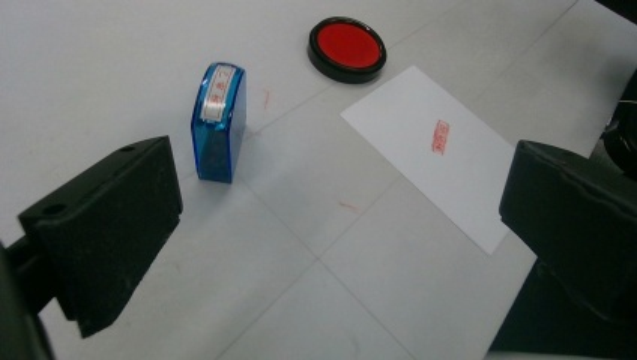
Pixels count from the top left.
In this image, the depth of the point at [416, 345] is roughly 182 mm.
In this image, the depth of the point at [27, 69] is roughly 214 mm.
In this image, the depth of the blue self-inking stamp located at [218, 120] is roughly 163 mm.
